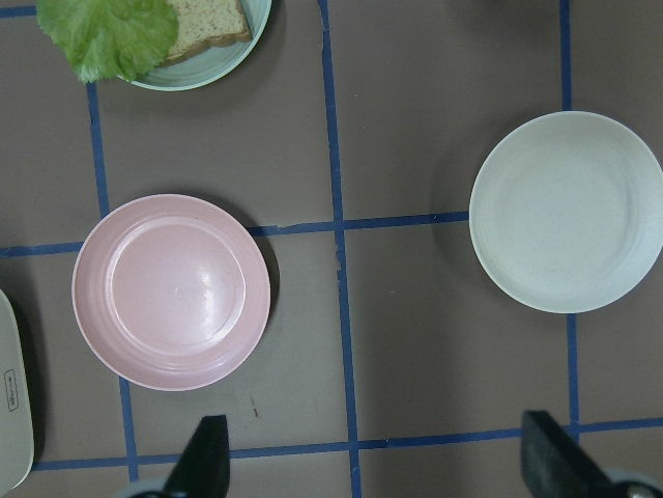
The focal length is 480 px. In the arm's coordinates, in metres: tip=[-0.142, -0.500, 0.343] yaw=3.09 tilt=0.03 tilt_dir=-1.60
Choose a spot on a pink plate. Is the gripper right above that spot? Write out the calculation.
Pink plate: pixel (171, 292)
Going straight down, the gripper lands at: (346, 279)
Offset right in the picture ≈ -0.189 m
Offset up in the picture ≈ -0.012 m
Picture right, in the arm's axes = (cos(yaw), sin(yaw)) = (cos(3.09), sin(3.09)) = (-0.999, 0.052)
Picture up, in the arm's axes = (-sin(yaw), cos(yaw)) = (-0.052, -0.999)
Move = offset right × picture right + offset up × picture up = -0.189 × (-0.999, 0.052) + (-0.012) × (-0.052, -0.999) = (0.189, 0.002) m
Target = tip + move = (-0.142, -0.500) + (0.189, 0.002) = (0.047, -0.498) m
Length of the move = √(0.189² + 0.002²) = 0.189 m
Lined up (within 0.02 m)? 0.189 ≥ 0.02, so no
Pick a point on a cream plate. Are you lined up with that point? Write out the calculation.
Cream plate: pixel (568, 210)
Going straight down, the gripper lands at: (346, 279)
Offset right in the picture ≈ 0.233 m
Offset up in the picture ≈ 0.072 m
Picture right, in the arm's axes = (cos(yaw), sin(yaw)) = (cos(3.09), sin(3.09)) = (-0.999, 0.052)
Picture up, in the arm's axes = (-sin(yaw), cos(yaw)) = (-0.052, -0.999)
Move = offset right × picture right + offset up × picture up = 0.233 × (-0.999, 0.052) + 0.072 × (-0.052, -0.999) = (-0.237, -0.060) m
Target = tip + move = (-0.142, -0.500) + (-0.237, -0.060) = (-0.379, -0.560) m
Length of the move = √((-0.237)² + (-0.060)²) = 0.244 m
Lined up (within 0.02 m)? 0.244 ≥ 0.02, so no
